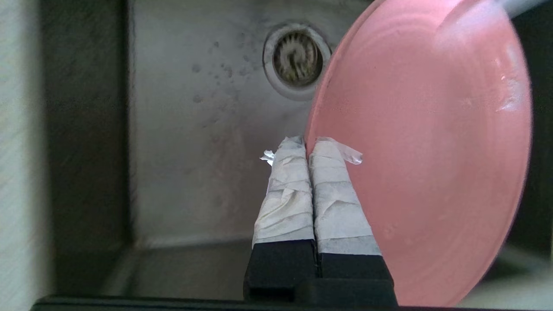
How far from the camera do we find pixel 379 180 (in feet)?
0.576

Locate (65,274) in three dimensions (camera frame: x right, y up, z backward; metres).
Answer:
(-0.139, -0.075, -0.180)

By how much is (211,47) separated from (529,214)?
0.468 meters

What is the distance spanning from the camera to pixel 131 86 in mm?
349

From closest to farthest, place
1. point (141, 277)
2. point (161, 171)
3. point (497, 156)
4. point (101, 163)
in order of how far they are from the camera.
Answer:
point (497, 156) < point (101, 163) < point (141, 277) < point (161, 171)

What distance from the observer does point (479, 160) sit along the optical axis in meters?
0.199

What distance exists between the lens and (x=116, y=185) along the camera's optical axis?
29.4cm

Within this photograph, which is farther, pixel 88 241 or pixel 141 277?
pixel 141 277

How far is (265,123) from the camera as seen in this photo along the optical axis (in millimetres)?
425

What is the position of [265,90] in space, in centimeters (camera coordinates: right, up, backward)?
(-2.1, 10.3, -42.1)

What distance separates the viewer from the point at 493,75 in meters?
0.186

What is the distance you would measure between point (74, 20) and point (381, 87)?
0.216m

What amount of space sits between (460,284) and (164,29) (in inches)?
16.04

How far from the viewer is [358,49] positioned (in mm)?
146

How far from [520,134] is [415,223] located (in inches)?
3.75

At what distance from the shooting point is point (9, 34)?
0.468 ft

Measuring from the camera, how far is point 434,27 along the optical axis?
16.7cm

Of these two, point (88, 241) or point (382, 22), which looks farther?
point (88, 241)

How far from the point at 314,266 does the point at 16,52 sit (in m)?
0.183

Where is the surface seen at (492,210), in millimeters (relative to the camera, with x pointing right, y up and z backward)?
(150, -36, -197)

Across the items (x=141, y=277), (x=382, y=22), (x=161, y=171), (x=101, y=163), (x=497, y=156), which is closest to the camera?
(x=382, y=22)

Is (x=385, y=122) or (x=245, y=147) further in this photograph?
(x=245, y=147)

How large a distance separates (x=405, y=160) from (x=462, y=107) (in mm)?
58
